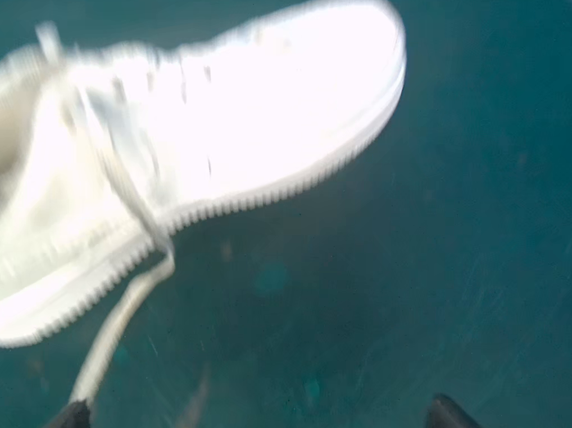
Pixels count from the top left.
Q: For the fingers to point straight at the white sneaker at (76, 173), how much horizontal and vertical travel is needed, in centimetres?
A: 6.4 to the left and 3.2 up
